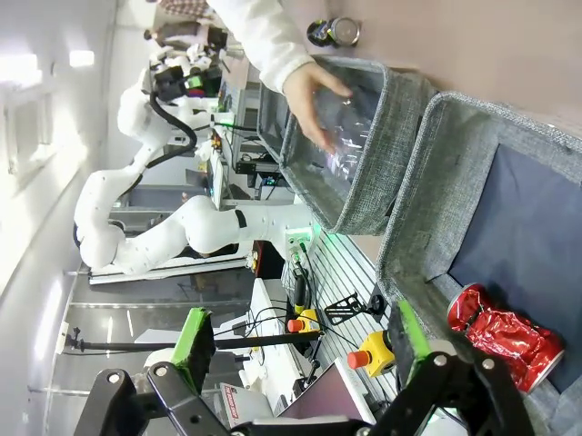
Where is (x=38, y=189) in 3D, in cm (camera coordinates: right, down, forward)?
(-259.5, -35.8, 266.6)

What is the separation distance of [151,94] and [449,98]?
0.80 meters

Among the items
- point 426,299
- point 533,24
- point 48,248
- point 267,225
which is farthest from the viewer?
point 48,248

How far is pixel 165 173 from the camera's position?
5.18 meters

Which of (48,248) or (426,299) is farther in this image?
(48,248)

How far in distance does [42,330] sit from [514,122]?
3.72 meters

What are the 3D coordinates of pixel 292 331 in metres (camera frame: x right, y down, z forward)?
(0.002, 0.331, 0.976)

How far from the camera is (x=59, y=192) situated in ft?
10.39

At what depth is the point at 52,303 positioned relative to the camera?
9.251ft

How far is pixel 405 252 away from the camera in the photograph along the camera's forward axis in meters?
0.37

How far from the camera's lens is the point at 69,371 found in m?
2.57

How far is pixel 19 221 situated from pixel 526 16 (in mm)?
3428

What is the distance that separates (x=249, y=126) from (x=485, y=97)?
2314 mm

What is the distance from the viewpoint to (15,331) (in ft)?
6.67

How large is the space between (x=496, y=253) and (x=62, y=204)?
4174 millimetres

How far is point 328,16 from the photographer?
64.8 cm

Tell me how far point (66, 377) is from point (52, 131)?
262.6cm

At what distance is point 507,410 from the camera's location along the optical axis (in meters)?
0.07

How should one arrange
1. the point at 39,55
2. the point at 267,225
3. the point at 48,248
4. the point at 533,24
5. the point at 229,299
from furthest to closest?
the point at 229,299
the point at 48,248
the point at 39,55
the point at 267,225
the point at 533,24

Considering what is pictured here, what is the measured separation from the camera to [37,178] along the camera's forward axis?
2.64 meters

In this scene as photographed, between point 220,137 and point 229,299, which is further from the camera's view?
point 229,299

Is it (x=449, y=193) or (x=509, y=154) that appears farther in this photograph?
(x=449, y=193)

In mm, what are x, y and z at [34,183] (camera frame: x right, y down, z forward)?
(-2574, -403, 2567)
